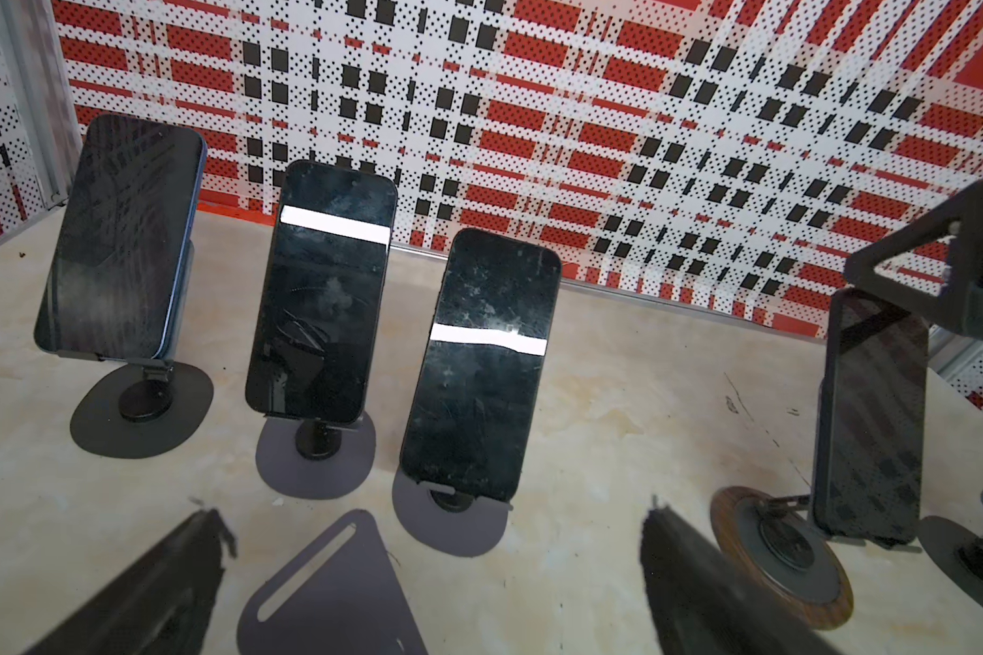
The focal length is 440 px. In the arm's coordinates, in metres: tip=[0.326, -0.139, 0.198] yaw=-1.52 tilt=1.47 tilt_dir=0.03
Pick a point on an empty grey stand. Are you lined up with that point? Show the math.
Empty grey stand: pixel (332, 597)
Where the gripper would land if lowered straight down: below the image
Gap right in the image ≈ -0.016 m
Gap up in the image ≈ 0.027 m
Image right, in the arm's axes = (cos(yaw), sin(yaw)) = (cos(-1.52), sin(-1.52)) = (0.051, -0.999)
Image up, in the arm's axes = (-sin(yaw), cos(yaw)) = (0.999, 0.051)
Move = gap right × image right + gap up × image up = -0.016 × (0.051, -0.999) + 0.027 × (0.999, 0.051) = (0.026, 0.017) m
New position = tip + move = (0.326, -0.139) + (0.026, 0.017) = (0.352, -0.122) m
Distance to move = √(0.026² + 0.017²) = 0.031 m
Lined up (within 0.02 m)? 0.031 ≥ 0.02, so no
